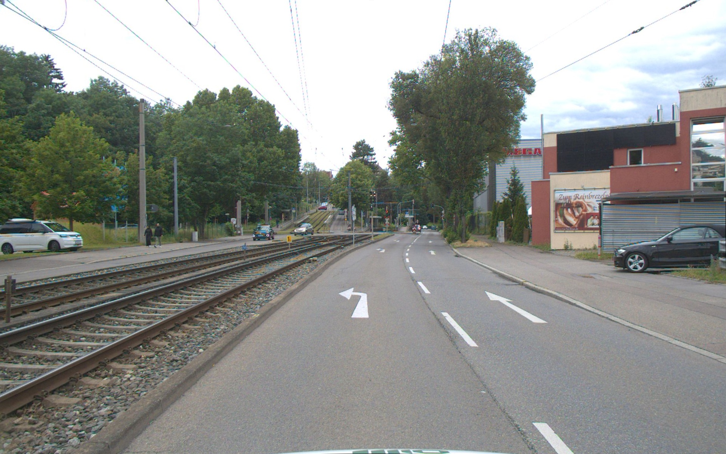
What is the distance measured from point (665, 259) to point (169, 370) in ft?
54.7

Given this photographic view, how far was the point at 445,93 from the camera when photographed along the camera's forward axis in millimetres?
42721

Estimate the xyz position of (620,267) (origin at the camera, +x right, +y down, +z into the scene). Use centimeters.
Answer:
(843, 142, 2048)

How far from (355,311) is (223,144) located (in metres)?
57.4

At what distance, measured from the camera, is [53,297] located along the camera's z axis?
13406 mm

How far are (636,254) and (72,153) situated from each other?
109ft

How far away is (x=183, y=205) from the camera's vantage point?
197ft

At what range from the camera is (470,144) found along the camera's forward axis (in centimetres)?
4169

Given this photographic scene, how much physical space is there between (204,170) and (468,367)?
195 feet

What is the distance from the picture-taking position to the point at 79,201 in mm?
38350

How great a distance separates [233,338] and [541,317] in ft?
18.3

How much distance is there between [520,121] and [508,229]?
8068mm

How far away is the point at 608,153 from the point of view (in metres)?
37.6

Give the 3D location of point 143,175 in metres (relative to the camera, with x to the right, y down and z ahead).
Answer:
(-18.17, -3.65, 49.28)

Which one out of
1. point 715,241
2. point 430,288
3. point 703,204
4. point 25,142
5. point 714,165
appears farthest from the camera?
point 25,142

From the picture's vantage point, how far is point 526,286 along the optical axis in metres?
16.7

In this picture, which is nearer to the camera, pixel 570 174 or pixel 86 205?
pixel 570 174

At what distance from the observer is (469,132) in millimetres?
41919

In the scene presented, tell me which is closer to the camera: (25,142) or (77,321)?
(77,321)

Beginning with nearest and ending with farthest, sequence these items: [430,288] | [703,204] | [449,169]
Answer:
1. [430,288]
2. [703,204]
3. [449,169]

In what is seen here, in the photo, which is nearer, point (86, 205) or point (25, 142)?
point (25, 142)

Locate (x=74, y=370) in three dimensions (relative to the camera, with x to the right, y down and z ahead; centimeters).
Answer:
(-291, 138, 604)

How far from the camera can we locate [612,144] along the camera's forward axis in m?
37.5
